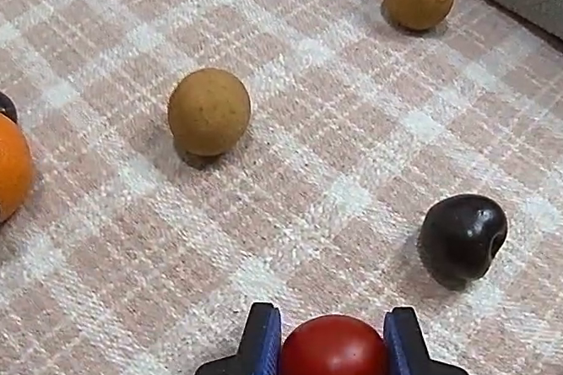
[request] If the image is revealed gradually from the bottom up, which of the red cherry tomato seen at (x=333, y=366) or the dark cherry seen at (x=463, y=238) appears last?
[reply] The dark cherry
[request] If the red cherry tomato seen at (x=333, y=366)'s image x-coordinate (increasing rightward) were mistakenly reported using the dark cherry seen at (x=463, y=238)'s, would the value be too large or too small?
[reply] Too large
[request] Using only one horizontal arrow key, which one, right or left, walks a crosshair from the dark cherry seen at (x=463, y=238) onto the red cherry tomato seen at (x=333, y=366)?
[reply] Left
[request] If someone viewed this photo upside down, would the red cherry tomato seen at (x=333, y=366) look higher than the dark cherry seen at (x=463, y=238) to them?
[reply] Yes
